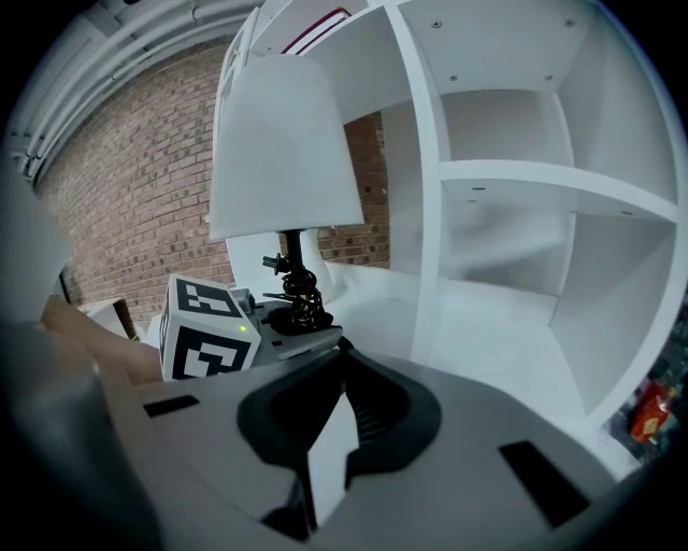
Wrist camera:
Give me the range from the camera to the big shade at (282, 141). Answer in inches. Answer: The big shade at (282, 141) sits about 3.8 inches away.
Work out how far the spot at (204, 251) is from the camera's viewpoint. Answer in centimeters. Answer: 73.8 centimeters or so.
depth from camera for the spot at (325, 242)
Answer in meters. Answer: 0.891 meters or so.
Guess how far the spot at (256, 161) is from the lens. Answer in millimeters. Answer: The camera is 94 millimeters from the spot at (256, 161).
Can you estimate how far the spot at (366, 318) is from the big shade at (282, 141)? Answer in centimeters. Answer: ~33.2 centimeters
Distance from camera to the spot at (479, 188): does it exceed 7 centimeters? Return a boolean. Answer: true
